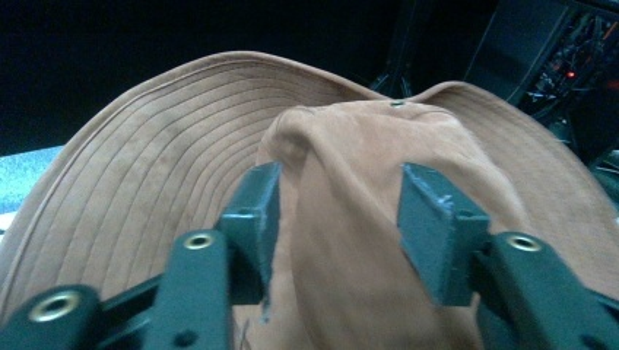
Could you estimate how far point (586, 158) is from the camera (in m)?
1.42

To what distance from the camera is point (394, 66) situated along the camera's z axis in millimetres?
1410

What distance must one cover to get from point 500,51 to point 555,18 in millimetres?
187

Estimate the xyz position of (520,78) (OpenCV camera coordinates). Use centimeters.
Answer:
(81.5, -37.7, 120.7)

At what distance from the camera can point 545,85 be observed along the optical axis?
1.57 metres

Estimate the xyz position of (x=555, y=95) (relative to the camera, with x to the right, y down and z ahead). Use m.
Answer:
(1.265, -0.412, 1.607)

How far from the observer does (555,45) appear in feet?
3.69

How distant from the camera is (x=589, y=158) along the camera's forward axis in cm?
139.3

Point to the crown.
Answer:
(349,219)

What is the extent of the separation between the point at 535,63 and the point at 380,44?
0.59m

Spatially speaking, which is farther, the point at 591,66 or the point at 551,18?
the point at 591,66

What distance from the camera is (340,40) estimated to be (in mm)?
1294

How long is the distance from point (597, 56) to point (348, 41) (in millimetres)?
1197

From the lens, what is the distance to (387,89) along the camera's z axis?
1.48 metres

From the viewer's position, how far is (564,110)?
1.70 meters

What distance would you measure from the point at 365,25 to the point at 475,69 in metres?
0.48

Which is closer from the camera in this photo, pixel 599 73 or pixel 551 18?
pixel 551 18
